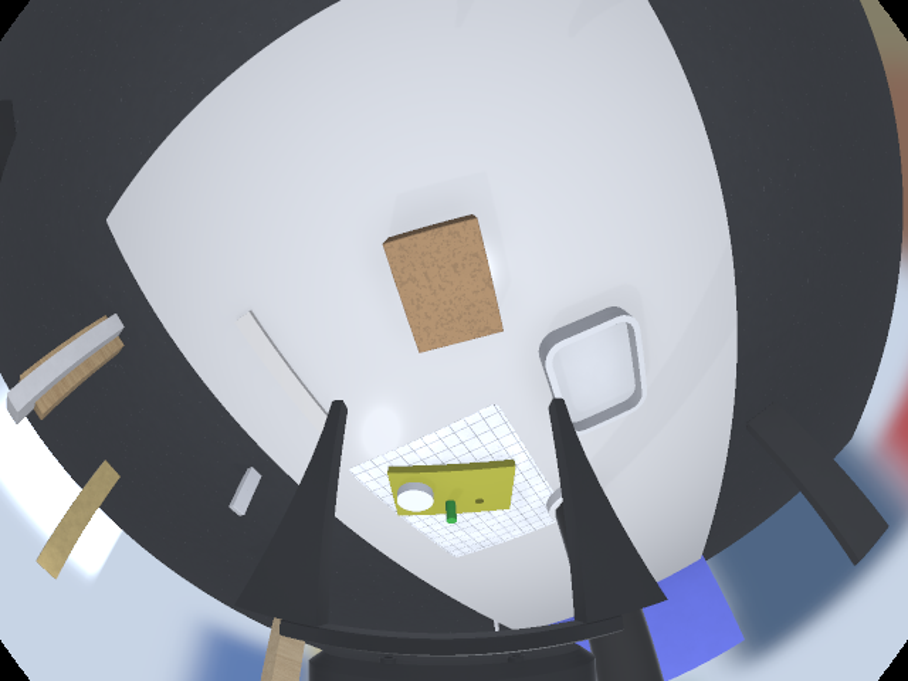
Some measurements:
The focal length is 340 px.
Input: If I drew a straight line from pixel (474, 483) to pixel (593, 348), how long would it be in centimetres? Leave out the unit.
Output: 22.9
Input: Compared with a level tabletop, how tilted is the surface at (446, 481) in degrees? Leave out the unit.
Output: 0
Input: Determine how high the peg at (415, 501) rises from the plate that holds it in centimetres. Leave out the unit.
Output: 1.4
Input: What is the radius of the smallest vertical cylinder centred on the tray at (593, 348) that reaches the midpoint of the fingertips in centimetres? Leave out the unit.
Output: 20.5
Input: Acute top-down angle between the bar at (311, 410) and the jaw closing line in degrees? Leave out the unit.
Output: 64
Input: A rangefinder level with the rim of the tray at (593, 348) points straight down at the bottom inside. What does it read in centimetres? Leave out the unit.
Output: 1.7
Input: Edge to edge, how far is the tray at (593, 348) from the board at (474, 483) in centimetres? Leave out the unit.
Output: 8.2
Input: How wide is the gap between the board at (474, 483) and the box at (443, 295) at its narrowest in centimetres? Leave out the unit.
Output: 18.3
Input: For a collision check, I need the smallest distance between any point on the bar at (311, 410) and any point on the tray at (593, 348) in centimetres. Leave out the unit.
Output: 24.6
